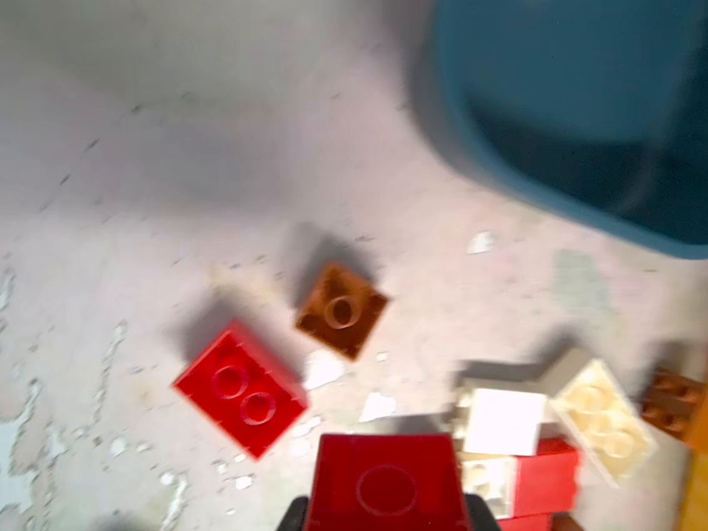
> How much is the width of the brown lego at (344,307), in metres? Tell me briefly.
A grasp on the brown lego at (344,307) requires a jaw opening of about 0.030 m.
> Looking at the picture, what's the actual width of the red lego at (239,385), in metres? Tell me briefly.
The red lego at (239,385) measures 0.047 m across.
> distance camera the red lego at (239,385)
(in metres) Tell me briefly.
The camera is separated from the red lego at (239,385) by 0.178 m.
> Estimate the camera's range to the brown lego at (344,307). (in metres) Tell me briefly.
The camera sees the brown lego at (344,307) at a depth of 0.185 m.
